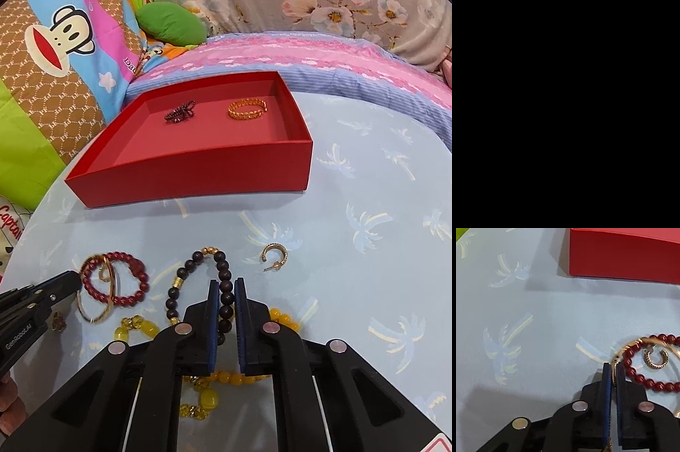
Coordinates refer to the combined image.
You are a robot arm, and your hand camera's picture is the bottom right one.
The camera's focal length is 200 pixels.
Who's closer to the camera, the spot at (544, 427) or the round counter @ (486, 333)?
the spot at (544, 427)
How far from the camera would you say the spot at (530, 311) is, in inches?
around 6.0 in
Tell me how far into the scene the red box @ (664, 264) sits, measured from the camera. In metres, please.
around 0.142 m
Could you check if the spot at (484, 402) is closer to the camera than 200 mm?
yep
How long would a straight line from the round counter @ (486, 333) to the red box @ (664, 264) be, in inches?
around 6.2 in
